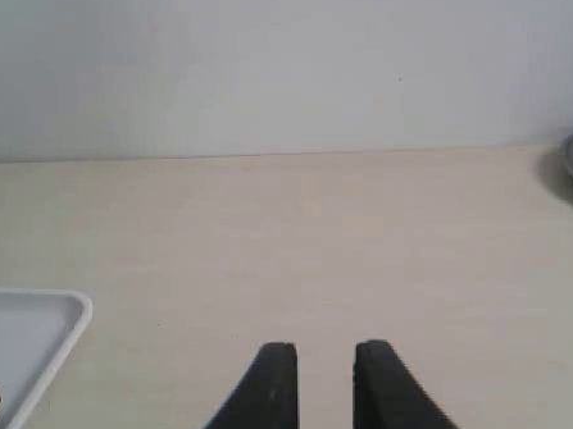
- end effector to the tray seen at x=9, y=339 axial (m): 0.272
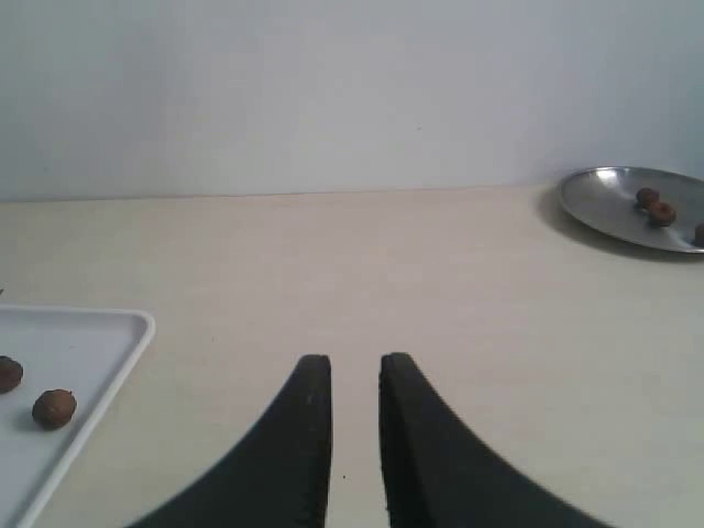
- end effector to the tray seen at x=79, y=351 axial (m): 0.274
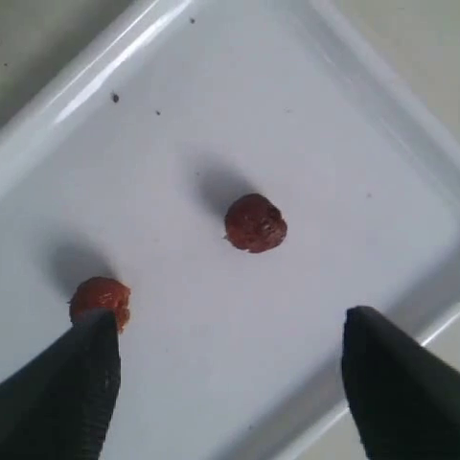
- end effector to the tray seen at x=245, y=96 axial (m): 0.120
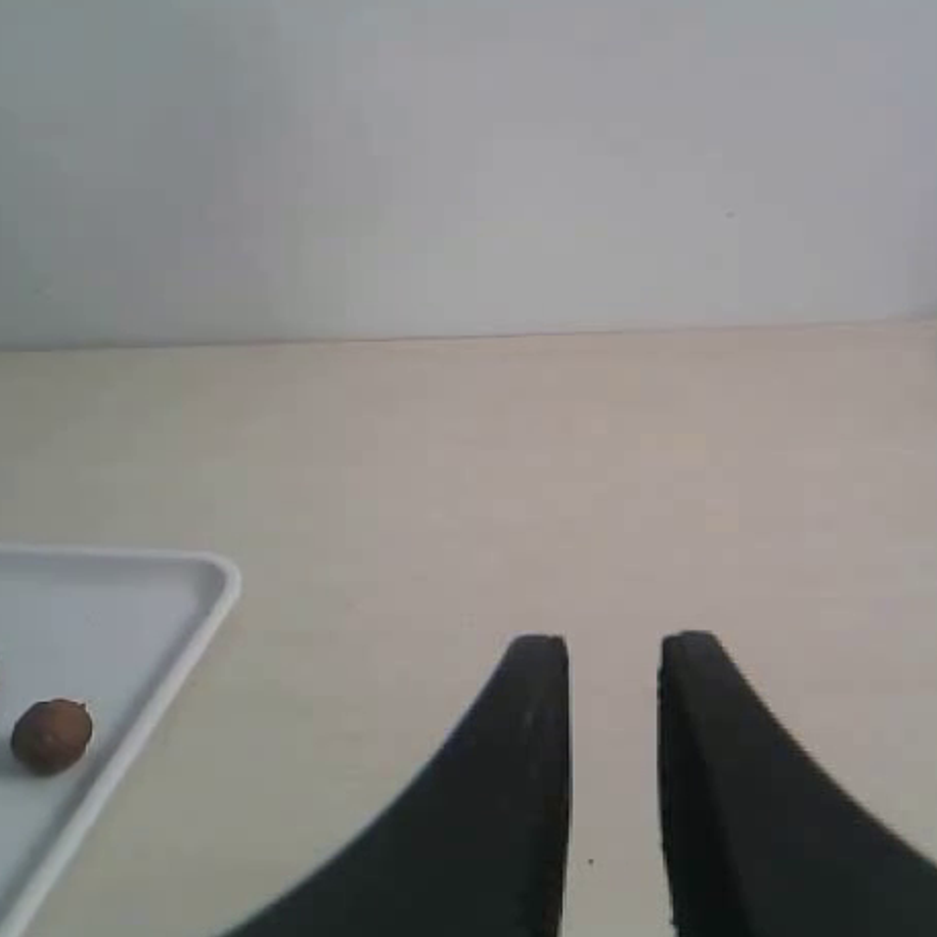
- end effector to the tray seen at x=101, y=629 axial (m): 0.273
